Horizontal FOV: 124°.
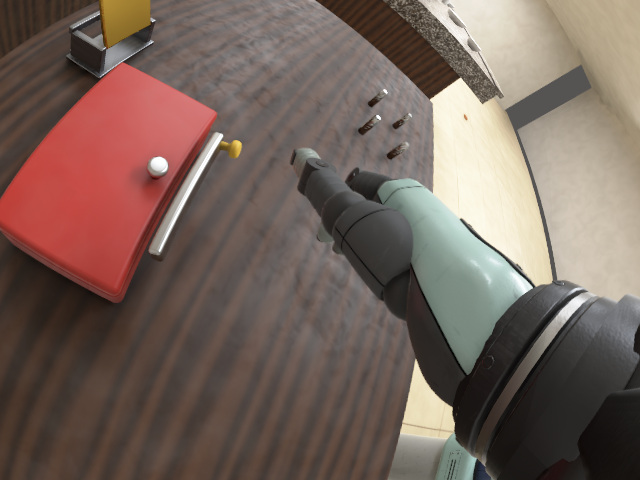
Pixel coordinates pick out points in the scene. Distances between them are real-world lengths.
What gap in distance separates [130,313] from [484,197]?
3679mm

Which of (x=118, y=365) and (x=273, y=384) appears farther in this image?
(x=273, y=384)

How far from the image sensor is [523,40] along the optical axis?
561.9 centimetres

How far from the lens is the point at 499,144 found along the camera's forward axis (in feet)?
16.287

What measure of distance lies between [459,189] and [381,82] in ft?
7.784

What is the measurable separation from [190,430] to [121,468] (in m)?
0.086

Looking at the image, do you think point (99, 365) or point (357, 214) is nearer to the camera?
point (357, 214)

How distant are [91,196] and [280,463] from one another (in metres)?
0.330

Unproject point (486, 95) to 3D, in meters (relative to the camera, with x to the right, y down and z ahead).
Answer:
(0.856, -0.743, 1.231)

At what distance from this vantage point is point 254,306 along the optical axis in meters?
0.320

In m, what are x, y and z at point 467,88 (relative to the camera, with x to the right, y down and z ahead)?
(3.115, -3.199, 5.155)

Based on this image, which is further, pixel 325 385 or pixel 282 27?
pixel 282 27

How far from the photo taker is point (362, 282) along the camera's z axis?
1.399ft

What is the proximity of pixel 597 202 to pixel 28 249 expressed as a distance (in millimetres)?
8168

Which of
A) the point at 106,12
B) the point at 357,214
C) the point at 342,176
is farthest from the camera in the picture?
the point at 342,176

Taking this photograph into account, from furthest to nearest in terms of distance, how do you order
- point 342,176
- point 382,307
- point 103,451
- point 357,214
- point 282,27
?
point 282,27, point 342,176, point 382,307, point 103,451, point 357,214

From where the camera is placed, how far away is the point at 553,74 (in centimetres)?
594.5

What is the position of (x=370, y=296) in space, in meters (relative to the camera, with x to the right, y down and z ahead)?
(0.074, 0.083, 0.427)

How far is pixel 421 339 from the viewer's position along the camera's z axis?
3.14 inches

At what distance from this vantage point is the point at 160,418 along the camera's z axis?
219 mm

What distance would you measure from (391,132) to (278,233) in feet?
1.358

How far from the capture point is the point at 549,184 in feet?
20.424

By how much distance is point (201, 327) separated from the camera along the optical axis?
0.277m
